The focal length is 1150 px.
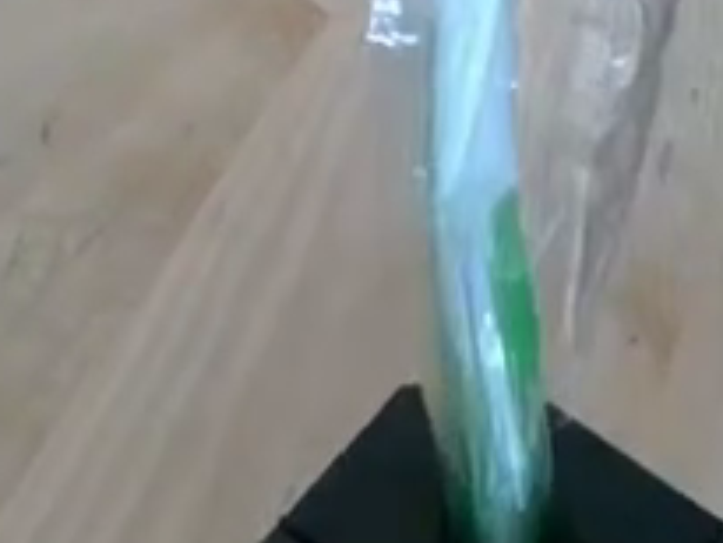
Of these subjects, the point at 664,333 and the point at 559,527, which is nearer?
the point at 559,527

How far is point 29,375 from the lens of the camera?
156mm

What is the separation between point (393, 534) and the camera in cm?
7.4

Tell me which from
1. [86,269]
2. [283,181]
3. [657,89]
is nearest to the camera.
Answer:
[86,269]

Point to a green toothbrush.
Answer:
[488,111]

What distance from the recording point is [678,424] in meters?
0.215

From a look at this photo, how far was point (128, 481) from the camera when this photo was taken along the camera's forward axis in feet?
0.513

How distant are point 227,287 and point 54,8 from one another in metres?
0.055

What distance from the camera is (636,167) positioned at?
0.244m

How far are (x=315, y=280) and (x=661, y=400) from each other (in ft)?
0.239

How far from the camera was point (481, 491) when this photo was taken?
0.090 meters

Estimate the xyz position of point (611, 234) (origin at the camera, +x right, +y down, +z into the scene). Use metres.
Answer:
(0.050, -0.008, 0.229)

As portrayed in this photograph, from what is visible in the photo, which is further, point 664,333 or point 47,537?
point 664,333

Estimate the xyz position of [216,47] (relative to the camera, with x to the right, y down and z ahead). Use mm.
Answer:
(-26, -40, 200)

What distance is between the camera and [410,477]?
8.4cm

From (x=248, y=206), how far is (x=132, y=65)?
0.101ft

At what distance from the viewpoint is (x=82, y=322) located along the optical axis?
164 mm

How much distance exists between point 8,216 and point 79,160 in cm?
1.6
